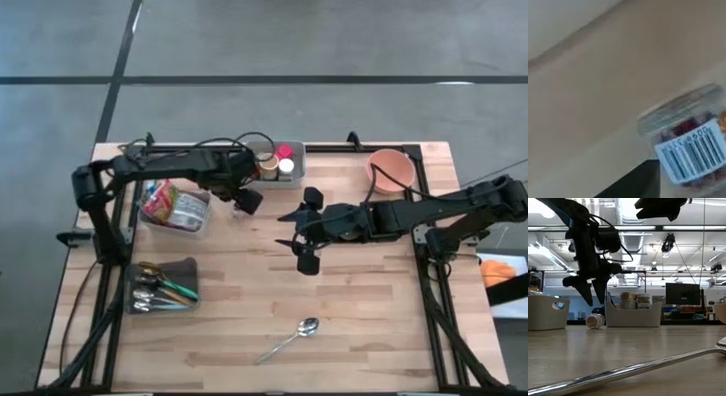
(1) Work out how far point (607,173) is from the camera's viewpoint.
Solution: 17.7 centimeters
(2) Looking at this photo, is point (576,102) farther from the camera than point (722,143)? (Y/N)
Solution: Y
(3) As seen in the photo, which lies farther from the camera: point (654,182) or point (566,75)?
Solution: Point (566,75)
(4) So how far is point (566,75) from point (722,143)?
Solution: 8.3 centimeters
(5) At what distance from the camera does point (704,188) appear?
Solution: 13.8 centimeters
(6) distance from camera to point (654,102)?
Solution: 17.2 centimeters
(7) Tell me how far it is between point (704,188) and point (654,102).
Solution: 5.2 centimeters
